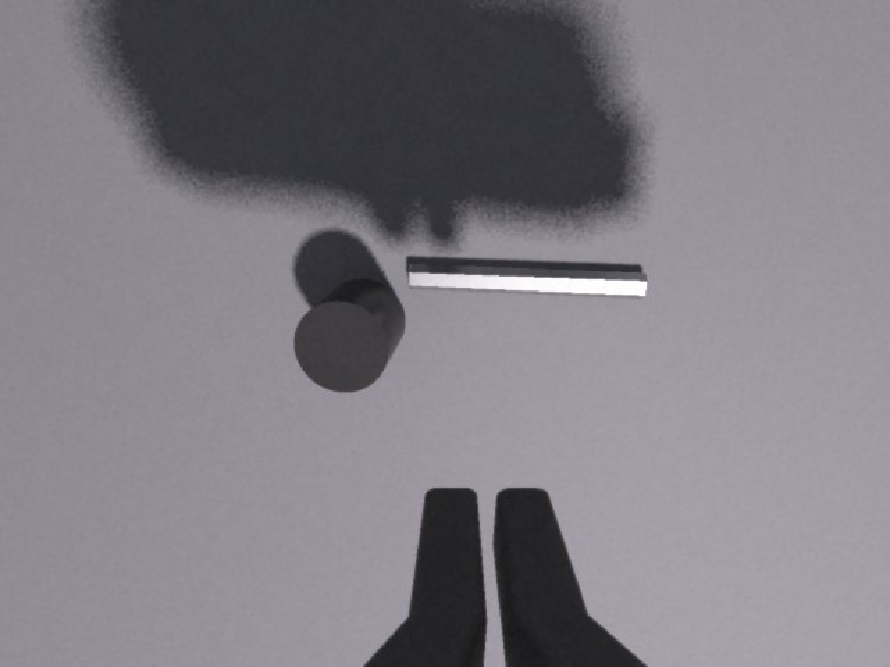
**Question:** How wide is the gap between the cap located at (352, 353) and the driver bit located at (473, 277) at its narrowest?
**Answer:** Approx. 0.6 cm.

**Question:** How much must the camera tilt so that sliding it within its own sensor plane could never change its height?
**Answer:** Approx. 19 degrees.

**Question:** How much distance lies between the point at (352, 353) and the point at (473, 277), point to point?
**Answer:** Approx. 4.1 cm.

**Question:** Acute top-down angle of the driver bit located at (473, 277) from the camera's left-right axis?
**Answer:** Approx. 1 degree.

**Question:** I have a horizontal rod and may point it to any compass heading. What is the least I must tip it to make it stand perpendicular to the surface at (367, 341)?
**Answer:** Approx. 90 degrees.

